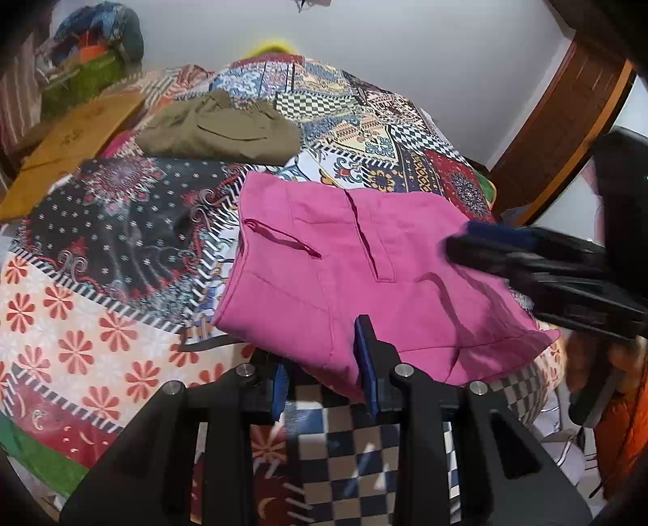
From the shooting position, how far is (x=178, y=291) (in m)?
0.190

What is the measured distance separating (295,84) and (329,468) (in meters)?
0.724

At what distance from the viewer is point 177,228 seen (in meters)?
0.211

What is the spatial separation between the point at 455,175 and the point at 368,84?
1.474 feet

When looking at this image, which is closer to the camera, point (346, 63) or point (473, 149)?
point (346, 63)

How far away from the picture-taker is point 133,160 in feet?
0.681

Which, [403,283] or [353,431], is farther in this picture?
[403,283]

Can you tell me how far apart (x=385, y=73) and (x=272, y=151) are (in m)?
1.513

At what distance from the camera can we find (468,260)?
11.5cm

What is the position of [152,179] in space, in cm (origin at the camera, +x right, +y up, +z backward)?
(-19.0, 8.9, -21.3)

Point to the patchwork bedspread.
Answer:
[101, 283]

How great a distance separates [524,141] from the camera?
57.71 inches

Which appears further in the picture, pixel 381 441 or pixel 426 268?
pixel 426 268

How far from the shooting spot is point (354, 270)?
150 mm

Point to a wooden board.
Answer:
(77, 138)

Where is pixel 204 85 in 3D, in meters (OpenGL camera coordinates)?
(-0.314, 0.456, -0.472)

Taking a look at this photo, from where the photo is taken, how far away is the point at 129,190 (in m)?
0.192

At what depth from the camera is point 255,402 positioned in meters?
0.063

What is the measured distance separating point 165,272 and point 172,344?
0.066 meters
